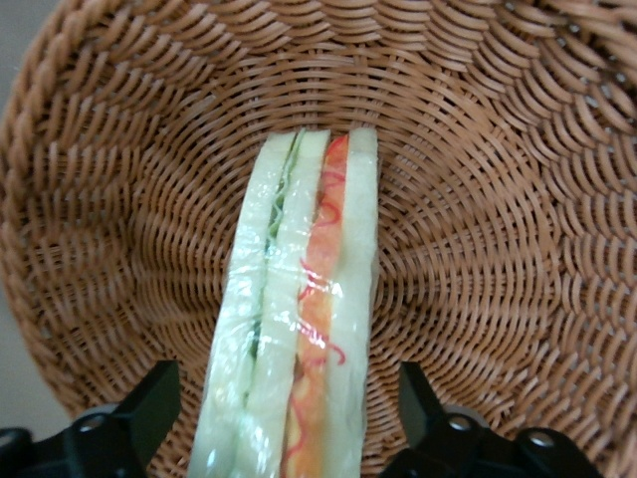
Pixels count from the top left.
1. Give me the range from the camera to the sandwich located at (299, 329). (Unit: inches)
4.7 inches
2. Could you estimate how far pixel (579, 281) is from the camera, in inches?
6.7 inches
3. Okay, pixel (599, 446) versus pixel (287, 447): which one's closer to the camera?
Pixel (287, 447)
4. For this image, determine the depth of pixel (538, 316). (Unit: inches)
7.3 inches
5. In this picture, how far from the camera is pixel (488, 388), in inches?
8.0 inches
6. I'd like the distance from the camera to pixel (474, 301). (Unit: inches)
7.5 inches
